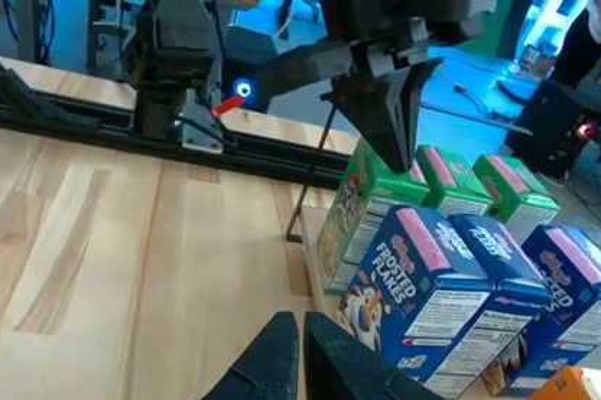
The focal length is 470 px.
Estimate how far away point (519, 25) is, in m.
4.12
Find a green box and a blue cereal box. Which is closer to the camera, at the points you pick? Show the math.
Green box: at (458, 195), depth ≈ 34.8 cm
Blue cereal box: at (419, 289), depth ≈ 27.0 cm
Comparison: 27.0 < 34.8
Closer: blue cereal box
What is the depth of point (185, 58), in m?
0.49
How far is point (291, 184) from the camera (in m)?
0.62
